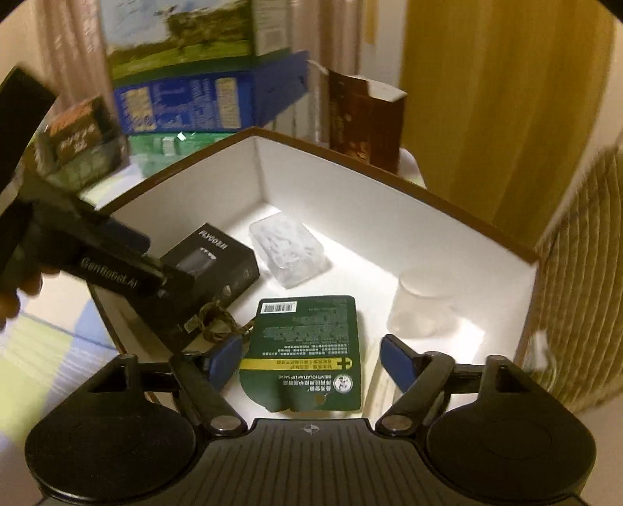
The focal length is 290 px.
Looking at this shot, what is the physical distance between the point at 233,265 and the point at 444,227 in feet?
0.657

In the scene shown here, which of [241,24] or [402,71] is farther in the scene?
[402,71]

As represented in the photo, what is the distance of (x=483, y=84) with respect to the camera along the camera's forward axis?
398mm

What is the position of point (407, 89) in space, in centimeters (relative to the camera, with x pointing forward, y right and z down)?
(44.1, 17.9, -33.2)

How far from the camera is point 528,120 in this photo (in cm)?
42.9

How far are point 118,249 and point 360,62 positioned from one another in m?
1.286

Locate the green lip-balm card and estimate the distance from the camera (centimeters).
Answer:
(308, 350), 22.3 centimeters

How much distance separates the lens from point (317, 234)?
367mm

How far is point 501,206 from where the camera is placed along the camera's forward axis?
61.2 centimetres

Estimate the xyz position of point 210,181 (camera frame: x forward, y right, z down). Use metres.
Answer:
(0.323, -0.119, -0.105)

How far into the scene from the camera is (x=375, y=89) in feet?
1.150

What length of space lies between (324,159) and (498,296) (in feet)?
0.720

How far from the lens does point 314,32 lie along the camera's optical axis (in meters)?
0.950

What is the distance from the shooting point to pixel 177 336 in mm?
245

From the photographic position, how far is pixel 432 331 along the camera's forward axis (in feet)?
0.868

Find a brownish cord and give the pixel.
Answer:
(218, 319)

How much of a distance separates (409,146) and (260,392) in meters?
0.531

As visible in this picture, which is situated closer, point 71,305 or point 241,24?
point 241,24

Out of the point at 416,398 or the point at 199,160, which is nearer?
the point at 416,398
